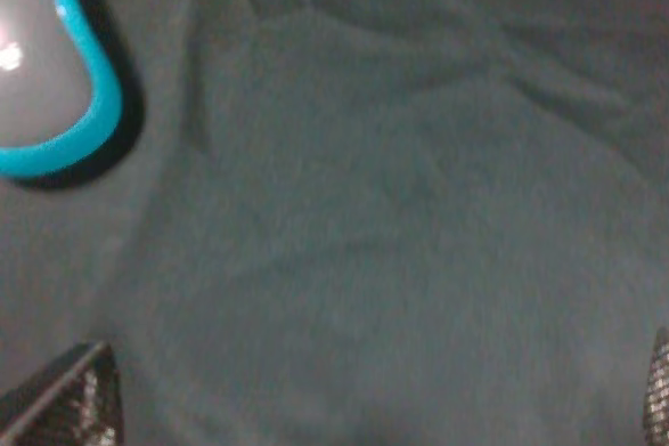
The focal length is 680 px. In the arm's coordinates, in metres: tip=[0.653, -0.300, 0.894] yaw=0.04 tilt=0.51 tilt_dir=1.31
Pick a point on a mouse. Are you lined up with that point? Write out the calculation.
Mouse: at (59, 82)
Spot straight below the gripper: (312, 325)
Offset right in the picture ≈ -0.082 m
Offset up in the picture ≈ 0.078 m
Picture right, in the arm's axes = (cos(yaw), sin(yaw)) = (cos(0.04), sin(0.04)) = (0.999, 0.040)
Picture up, in the arm's axes = (-sin(yaw), cos(yaw)) = (-0.040, 0.999)
Move = offset right · picture right + offset up · picture up = -0.082 · (0.999, 0.040) + 0.078 · (-0.040, 0.999) = (-0.085, 0.075) m
Goal = tip + move = (0.653, -0.300) + (-0.085, 0.075) = (0.568, -0.225) m
Distance to move = √((-0.085)² + 0.075²) = 0.113 m
Lined up (within 0.02 m)? 0.113 ≥ 0.02, so no
